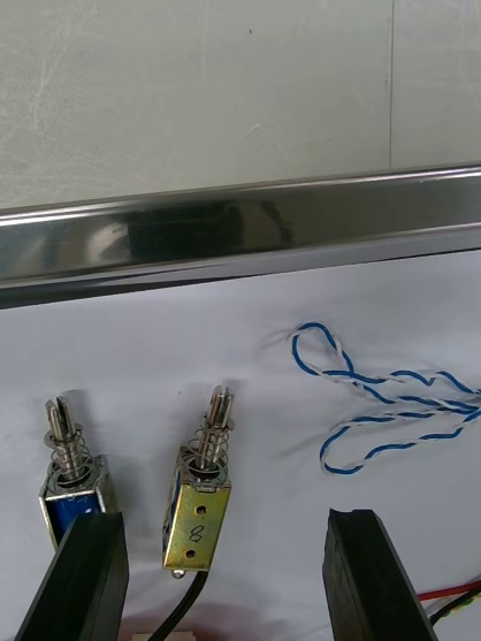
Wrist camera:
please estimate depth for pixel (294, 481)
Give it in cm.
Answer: Approximately 13.7 centimeters.
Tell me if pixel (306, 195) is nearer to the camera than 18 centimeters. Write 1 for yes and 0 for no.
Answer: 1
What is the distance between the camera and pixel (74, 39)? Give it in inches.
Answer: It's about 3.6 inches away.
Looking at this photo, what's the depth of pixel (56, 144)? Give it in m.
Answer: I'd say 0.096 meters.
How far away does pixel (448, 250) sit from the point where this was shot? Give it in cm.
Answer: It's roughly 11.8 centimeters from the lens.
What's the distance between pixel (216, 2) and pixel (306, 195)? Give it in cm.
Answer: Just about 4.9 centimeters.
